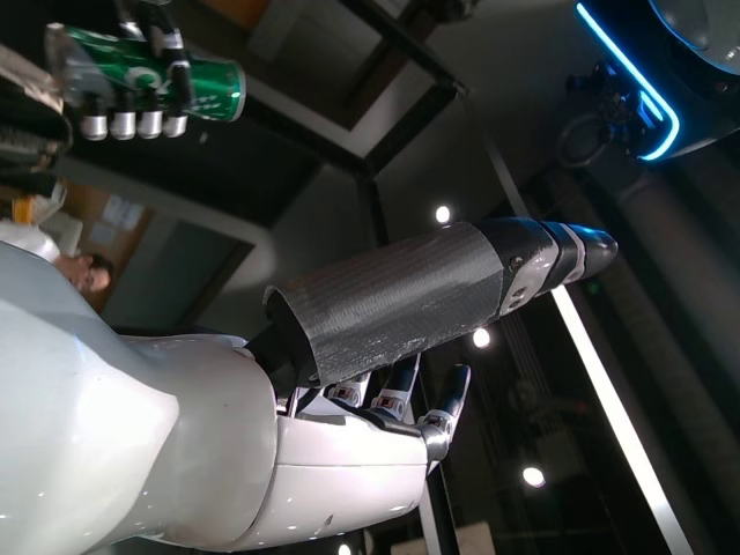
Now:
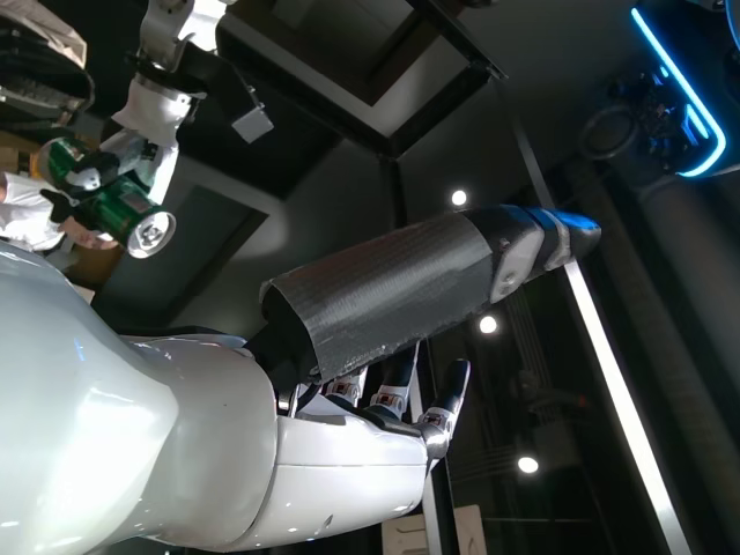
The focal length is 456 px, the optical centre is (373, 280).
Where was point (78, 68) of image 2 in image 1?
[55, 113]
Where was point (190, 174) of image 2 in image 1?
[173, 209]
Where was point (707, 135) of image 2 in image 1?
[661, 118]
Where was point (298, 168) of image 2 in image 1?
[282, 196]
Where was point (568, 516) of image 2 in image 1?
[579, 526]
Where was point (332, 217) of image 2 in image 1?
[319, 243]
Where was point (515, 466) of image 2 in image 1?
[520, 479]
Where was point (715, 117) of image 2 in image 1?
[666, 99]
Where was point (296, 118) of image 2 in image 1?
[276, 148]
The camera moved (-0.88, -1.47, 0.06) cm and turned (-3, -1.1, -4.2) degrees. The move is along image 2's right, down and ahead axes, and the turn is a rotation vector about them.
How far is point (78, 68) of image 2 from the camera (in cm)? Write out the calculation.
In image 1: (55, 113)
Lens distortion: small
Without the rotation = (55, 113) rotated by (3, 1.1, 4.2) degrees = (75, 65)
Shift in x = 75 - 78 = -3 px, too small to triangulate
Depth by eye ≈ 154.6 cm
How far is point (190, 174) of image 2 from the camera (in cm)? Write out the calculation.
In image 1: (173, 209)
Lens distortion: small
Without the rotation = (173, 209) rotated by (3, 1.1, 4.2) degrees = (188, 171)
Shift in y = 171 - 174 = -3 px, too small to triangulate
Depth by eye ≈ 356.3 cm
